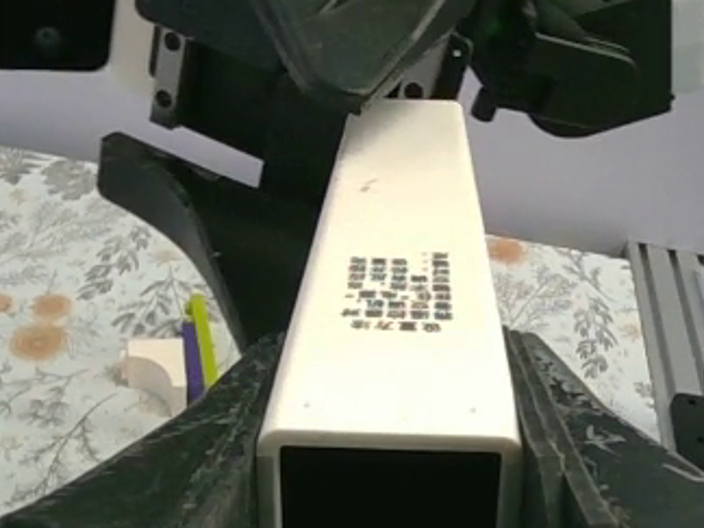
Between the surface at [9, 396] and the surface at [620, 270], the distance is 53.6 centimeters.
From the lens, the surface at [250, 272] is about 24.6 centimeters away.
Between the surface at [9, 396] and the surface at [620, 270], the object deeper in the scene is the surface at [620, 270].
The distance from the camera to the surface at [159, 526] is 7.3 centimeters.
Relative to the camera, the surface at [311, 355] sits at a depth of 11.7 centimeters.
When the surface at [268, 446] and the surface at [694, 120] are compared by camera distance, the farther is the surface at [694, 120].
